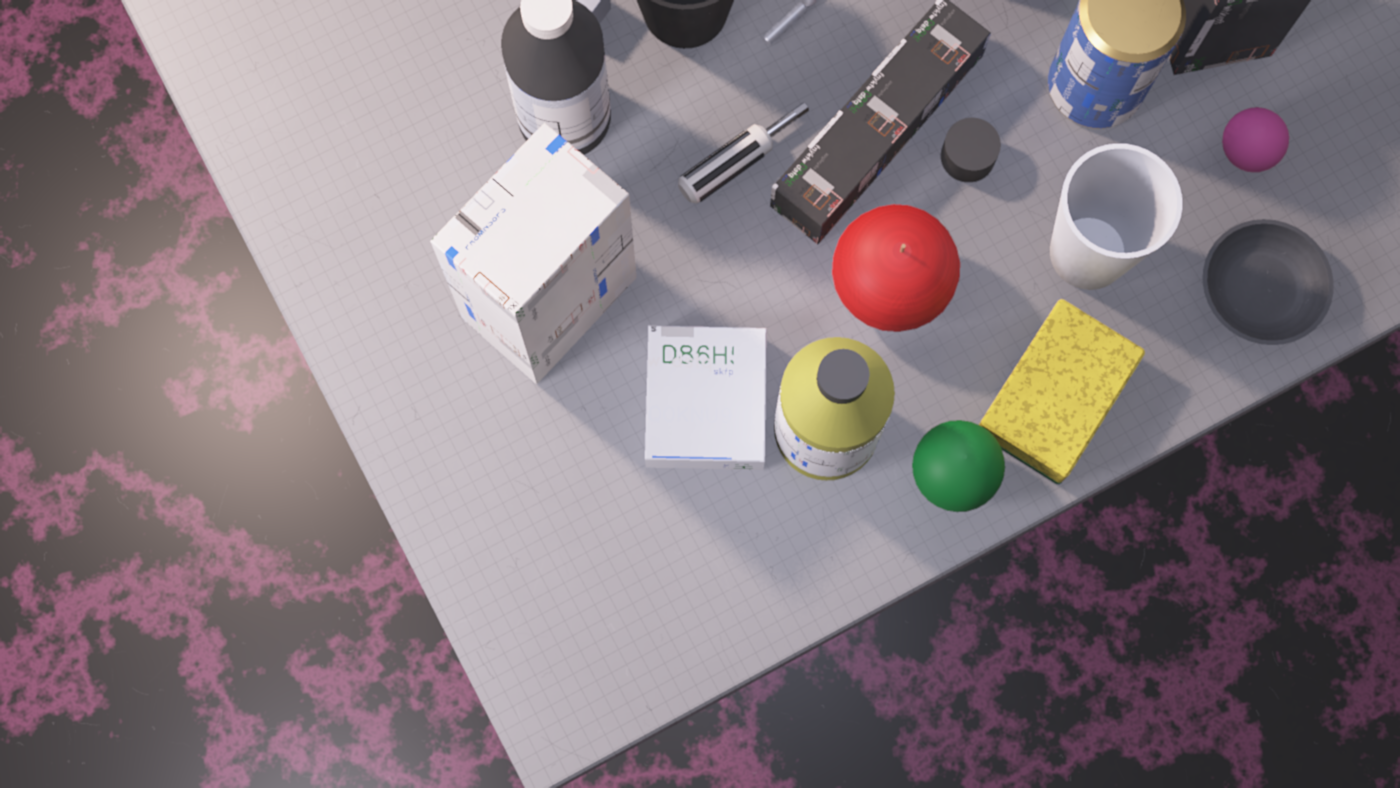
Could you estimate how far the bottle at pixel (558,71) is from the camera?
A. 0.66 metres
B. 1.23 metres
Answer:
B
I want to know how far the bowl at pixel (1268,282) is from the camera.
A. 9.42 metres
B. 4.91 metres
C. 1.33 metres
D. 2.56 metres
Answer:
C
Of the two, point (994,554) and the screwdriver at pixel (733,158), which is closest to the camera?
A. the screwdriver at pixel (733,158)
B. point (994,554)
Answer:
A
